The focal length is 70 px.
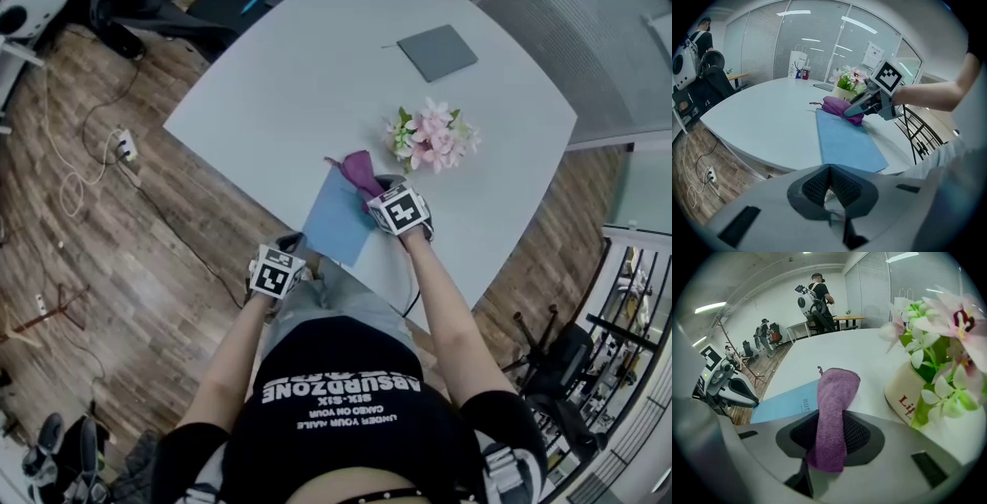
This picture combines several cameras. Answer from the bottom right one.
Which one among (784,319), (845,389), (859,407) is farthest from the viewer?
(784,319)

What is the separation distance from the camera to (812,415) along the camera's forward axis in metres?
0.083

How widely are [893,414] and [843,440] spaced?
0.105 metres

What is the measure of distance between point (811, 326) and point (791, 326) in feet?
2.863

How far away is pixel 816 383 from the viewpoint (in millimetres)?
171

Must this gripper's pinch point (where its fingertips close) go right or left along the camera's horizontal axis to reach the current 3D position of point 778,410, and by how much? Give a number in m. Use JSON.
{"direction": "left", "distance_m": 0.104}

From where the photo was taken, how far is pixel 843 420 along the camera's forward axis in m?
0.087

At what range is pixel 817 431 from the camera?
3.17 inches

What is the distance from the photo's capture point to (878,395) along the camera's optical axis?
135 millimetres

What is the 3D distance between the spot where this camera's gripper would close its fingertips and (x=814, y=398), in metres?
0.042

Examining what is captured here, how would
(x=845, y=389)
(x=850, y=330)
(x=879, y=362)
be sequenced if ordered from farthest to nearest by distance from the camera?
(x=850, y=330) → (x=879, y=362) → (x=845, y=389)

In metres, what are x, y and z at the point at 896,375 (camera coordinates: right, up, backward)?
(0.115, 0.000, -0.104)

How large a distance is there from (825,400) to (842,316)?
7.216 feet

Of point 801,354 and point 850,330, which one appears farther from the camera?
point 850,330

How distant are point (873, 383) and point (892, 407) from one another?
0.066 meters

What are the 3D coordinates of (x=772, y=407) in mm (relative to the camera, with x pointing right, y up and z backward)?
(-131, -74, -139)

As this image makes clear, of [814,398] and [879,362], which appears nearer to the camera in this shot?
[814,398]

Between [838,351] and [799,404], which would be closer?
[799,404]

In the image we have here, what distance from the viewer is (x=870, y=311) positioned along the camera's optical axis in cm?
147.1

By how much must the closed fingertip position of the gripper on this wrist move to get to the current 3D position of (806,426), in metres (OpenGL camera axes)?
(-0.017, 0.002, 0.041)

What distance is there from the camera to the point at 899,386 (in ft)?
0.304

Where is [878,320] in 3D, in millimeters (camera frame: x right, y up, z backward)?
(1133, 1292, -1321)

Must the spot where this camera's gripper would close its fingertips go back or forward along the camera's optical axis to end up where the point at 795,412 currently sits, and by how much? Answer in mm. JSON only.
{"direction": "forward", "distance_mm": 20}

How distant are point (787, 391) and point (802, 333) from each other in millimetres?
3869

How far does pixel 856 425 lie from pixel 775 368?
2.368 metres

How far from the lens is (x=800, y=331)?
312.9cm

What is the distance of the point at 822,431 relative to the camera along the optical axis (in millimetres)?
76
